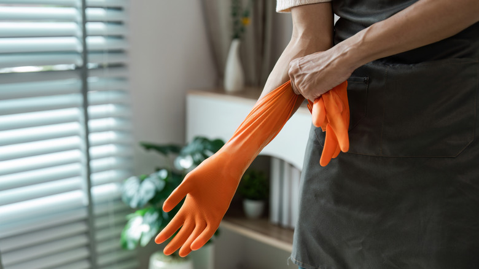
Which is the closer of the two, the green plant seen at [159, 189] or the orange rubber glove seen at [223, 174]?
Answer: The orange rubber glove is in front.
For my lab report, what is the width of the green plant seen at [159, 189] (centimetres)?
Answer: I'd say 40.2 centimetres.
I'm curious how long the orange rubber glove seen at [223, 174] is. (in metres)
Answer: Somewhere around 0.345 metres.
